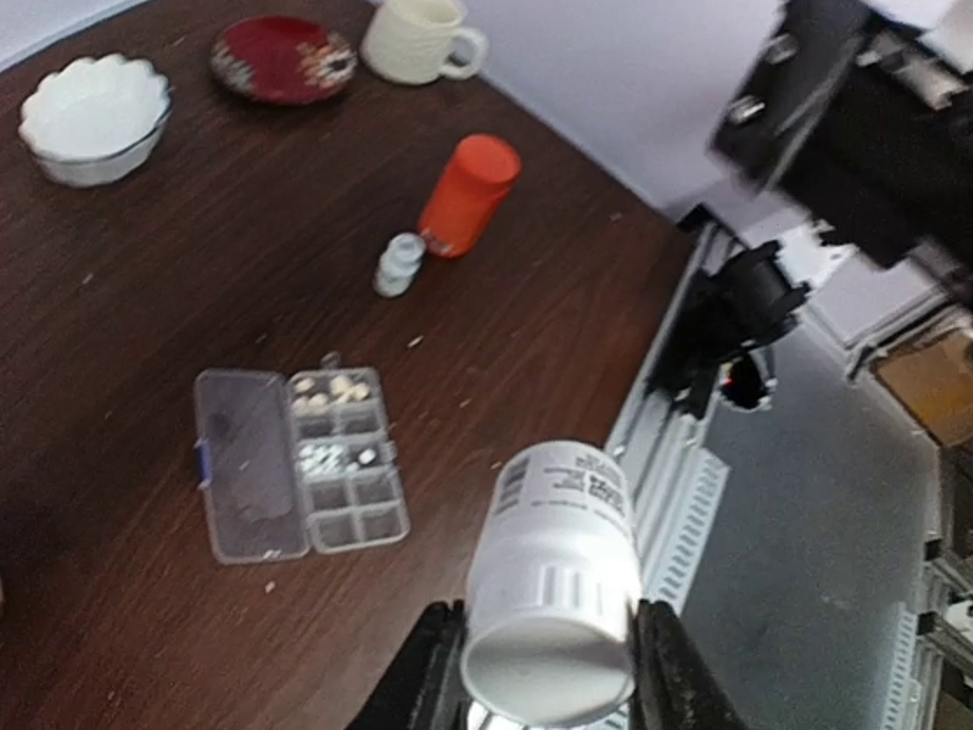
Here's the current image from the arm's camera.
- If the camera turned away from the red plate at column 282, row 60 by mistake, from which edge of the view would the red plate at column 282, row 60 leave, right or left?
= left
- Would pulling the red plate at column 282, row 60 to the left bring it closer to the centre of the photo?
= no
